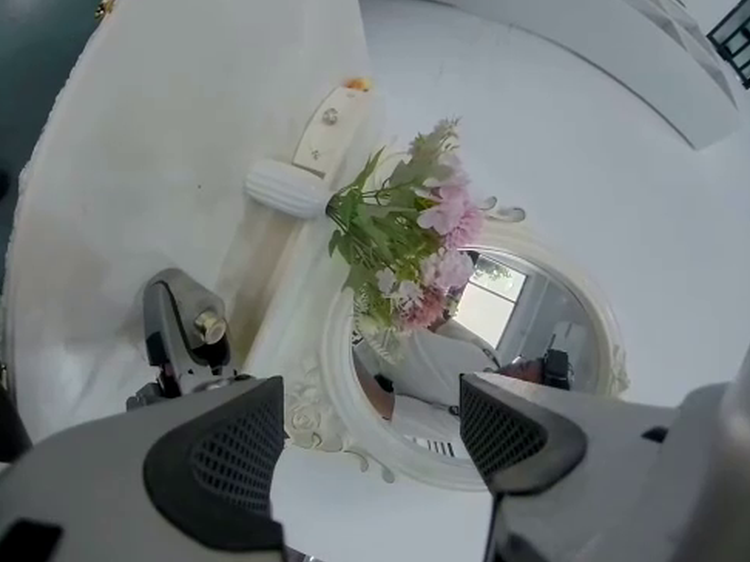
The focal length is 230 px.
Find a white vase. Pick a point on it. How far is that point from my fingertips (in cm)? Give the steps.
Where the fingertips would meet: pixel (383, 372), depth ≈ 11.0 cm
White vase: pixel (289, 189), depth ≈ 27.3 cm
Forward = object depth - fingertip depth = 27.3 - 11.0 = 16.3 cm
Right of the fingertips ≈ -10.5 cm
Down from the fingertips ≈ -14.9 cm
Total distance = sqrt(forward^2 + right^2 + down^2) = sqrt(16.3^2 + (-10.5)^2 + (-14.9)^2) = 24.5 cm
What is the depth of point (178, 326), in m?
0.173
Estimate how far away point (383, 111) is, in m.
0.382
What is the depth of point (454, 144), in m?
0.225
